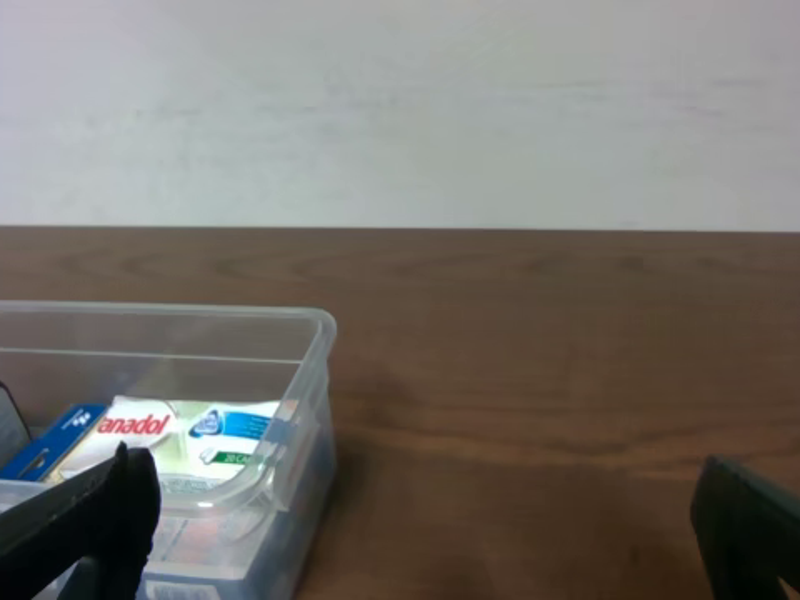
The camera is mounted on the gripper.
- camera-to-container at (72, 352) distance: 34 cm
- gripper lateral delta to the container at (72, 352): 22 cm to the left
